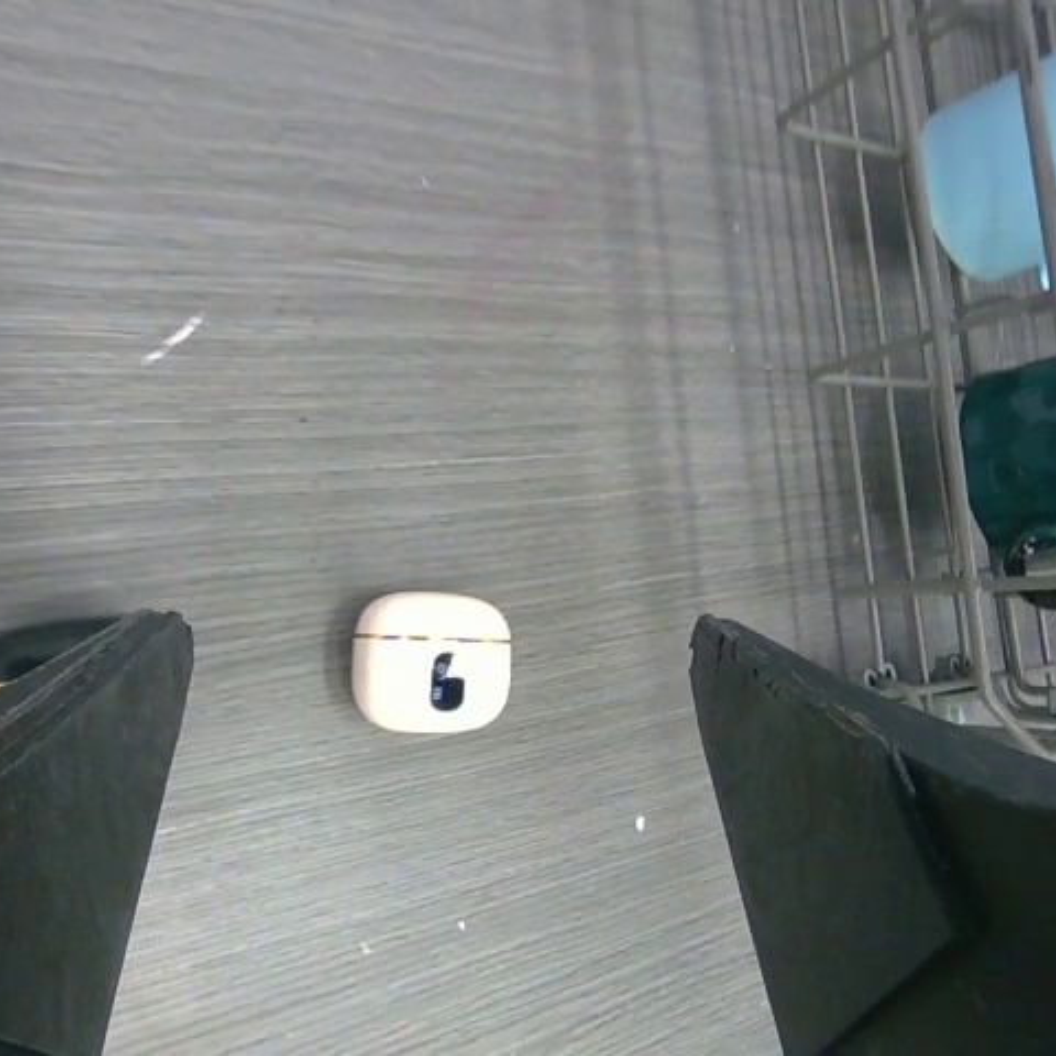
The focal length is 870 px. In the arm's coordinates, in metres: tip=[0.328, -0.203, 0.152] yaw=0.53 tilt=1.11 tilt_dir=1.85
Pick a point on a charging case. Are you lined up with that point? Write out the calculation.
Charging case: pixel (430, 672)
Spot straight below the gripper: (251, 660)
Error right in the picture: about 0.051 m
Error up in the picture: about -0.003 m
Picture right, in the arm's axes = (cos(yaw), sin(yaw)) = (cos(0.53), sin(0.53)) = (0.863, 0.506)
Picture up, in the arm's axes = (-sin(yaw), cos(yaw)) = (-0.506, 0.863)
Move = error right * picture right + error up * picture up = 0.051 * (0.863, 0.506) + (-0.003) * (-0.506, 0.863) = (0.046, 0.023) m
Goal = tip + move = (0.328, -0.203) + (0.046, 0.023) = (0.374, -0.180) m
Length of the move = sqrt(0.046^2 + 0.023^2) = 0.051 m
Lined up (within 0.02 m)? 0.051 >= 0.02, so no
